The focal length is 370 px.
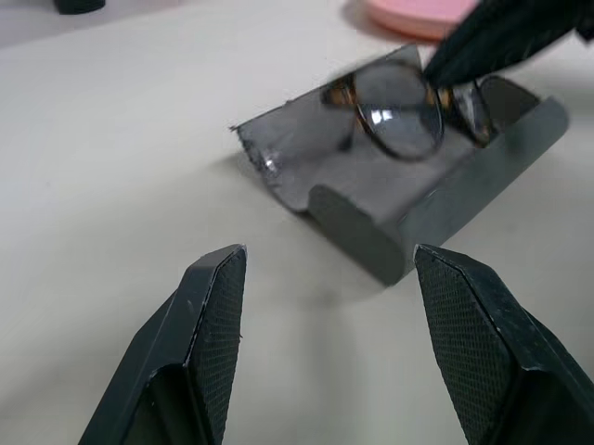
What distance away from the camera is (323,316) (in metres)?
0.148

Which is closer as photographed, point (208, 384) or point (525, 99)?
point (208, 384)

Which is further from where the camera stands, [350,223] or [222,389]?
[350,223]

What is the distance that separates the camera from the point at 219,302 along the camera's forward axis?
0.246 feet

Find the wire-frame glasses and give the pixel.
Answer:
[399,103]

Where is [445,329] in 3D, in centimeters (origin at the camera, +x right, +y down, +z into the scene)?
(3.5, 2.5, 8.5)

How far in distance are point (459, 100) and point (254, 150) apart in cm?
12.9

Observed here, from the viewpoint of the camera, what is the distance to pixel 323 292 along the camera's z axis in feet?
0.512

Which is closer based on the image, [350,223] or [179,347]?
[179,347]

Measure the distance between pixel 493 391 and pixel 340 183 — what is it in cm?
15.1

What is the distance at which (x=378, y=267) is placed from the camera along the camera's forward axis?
16.0 centimetres

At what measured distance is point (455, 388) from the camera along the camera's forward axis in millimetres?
79

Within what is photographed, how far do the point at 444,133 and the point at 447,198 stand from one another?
0.084 metres

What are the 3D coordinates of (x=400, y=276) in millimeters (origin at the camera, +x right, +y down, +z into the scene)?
(43, 22, 152)

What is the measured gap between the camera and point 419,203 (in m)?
0.152

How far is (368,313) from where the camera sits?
148 millimetres

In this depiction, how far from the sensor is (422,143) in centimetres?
22.2

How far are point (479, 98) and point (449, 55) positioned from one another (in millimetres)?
64
